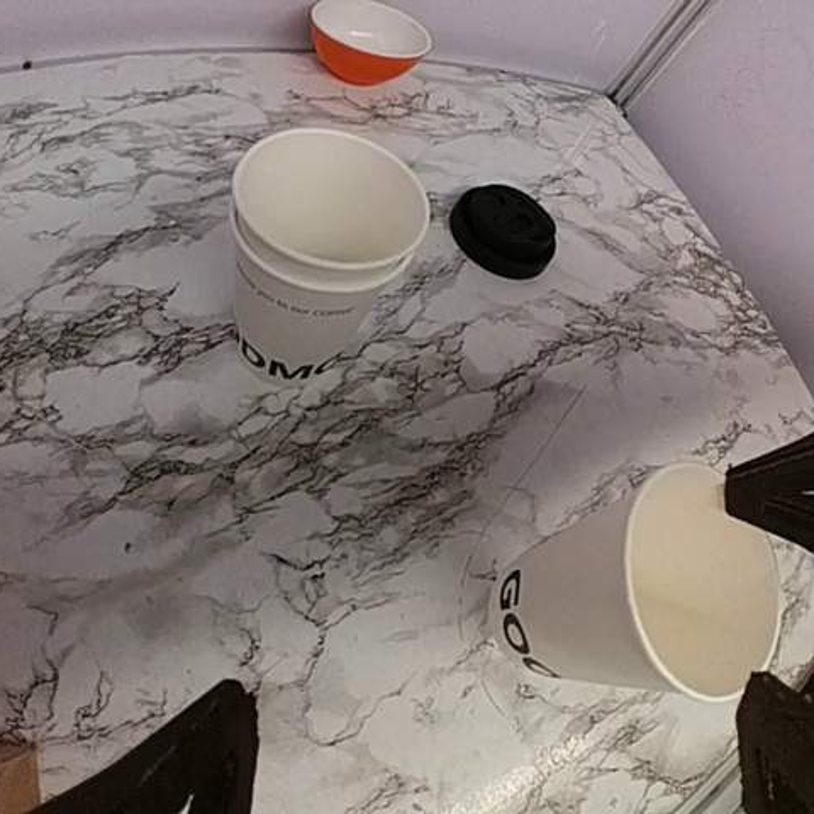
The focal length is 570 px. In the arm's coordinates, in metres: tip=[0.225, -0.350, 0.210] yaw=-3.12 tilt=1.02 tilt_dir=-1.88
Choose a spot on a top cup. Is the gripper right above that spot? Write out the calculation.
Top cup: at (331, 204)
Where the gripper would land: (311, 704)
Error right in the image ≈ -0.037 m, ignoring height (the point only appears right of the landing spot because of the viewpoint)
Error up in the image ≈ 0.220 m
Image right, in the arm's axes = (cos(yaw), sin(yaw)) = (cos(-3.12), sin(-3.12)) = (-1.000, -0.022)
Image up, in the arm's axes = (-sin(yaw), cos(yaw)) = (0.022, -1.000)
Move = error right × image right + error up × image up = -0.037 × (-1.000, -0.022) + 0.220 × (0.022, -1.000) = (0.042, -0.219) m
Goal = tip + move = (0.225, -0.350) + (0.042, -0.219) = (0.267, -0.569) m
Distance to move = √(0.042² + (-0.219)²) = 0.223 m
Lined up (within 0.02 m)? 0.223 ≥ 0.02, so no
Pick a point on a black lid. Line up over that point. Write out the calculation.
Black lid: at (501, 228)
Where the gripper would land: (311, 704)
Error right in the image ≈ 0.094 m
Error up in the image ≈ 0.332 m
Image right, in the arm's axes = (cos(yaw), sin(yaw)) = (cos(-3.12), sin(-3.12)) = (-1.000, -0.022)
Image up, in the arm's axes = (-sin(yaw), cos(yaw)) = (0.022, -1.000)
Move = error right × image right + error up × image up = 0.094 × (-1.000, -0.022) + 0.332 × (0.022, -1.000) = (-0.087, -0.334) m
Goal = tip + move = (0.225, -0.350) + (-0.087, -0.334) = (0.138, -0.684) m
Distance to move = √((-0.087)² + (-0.334)²) = 0.345 m
Already lined up (within 0.02 m)? 0.345 ≥ 0.02, so no
